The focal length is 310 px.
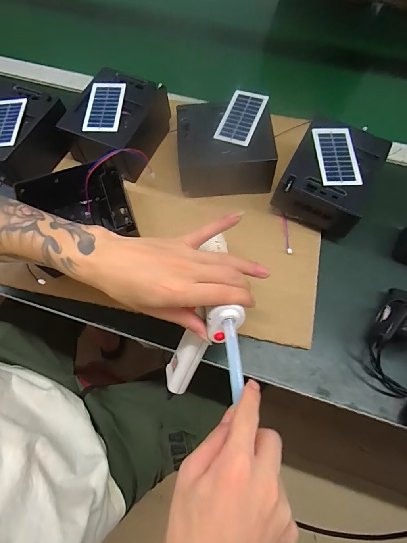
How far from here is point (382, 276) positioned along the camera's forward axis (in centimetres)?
44.5

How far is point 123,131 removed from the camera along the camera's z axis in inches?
18.14

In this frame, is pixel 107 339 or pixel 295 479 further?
pixel 107 339

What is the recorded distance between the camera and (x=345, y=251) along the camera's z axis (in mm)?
461

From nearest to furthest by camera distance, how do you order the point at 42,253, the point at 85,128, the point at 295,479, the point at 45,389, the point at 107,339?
the point at 42,253
the point at 85,128
the point at 45,389
the point at 295,479
the point at 107,339

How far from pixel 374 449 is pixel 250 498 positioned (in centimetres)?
94.6

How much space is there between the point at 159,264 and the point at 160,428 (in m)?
0.36

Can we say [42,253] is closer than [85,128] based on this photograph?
Yes

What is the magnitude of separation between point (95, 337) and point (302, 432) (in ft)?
2.55

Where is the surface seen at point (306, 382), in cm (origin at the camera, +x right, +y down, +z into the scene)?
(12.7, 13.7, 38.8)

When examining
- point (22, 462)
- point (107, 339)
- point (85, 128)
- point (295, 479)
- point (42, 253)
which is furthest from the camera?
point (107, 339)

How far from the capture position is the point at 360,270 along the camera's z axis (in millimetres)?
452

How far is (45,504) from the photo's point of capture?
1.240 ft

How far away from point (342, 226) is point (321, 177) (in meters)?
0.07

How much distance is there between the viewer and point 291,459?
1046 millimetres

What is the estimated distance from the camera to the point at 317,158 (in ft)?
1.36

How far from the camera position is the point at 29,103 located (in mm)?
480

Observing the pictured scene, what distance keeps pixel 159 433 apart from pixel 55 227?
1.270 feet

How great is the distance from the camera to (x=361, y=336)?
16.43 inches

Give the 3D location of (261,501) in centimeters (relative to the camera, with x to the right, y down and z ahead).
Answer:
(4.0, 15.7, 21.4)

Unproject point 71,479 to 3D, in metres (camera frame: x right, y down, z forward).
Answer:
(-0.185, 0.291, 0.441)

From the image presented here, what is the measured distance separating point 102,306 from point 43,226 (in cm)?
15.5

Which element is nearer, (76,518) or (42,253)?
(42,253)
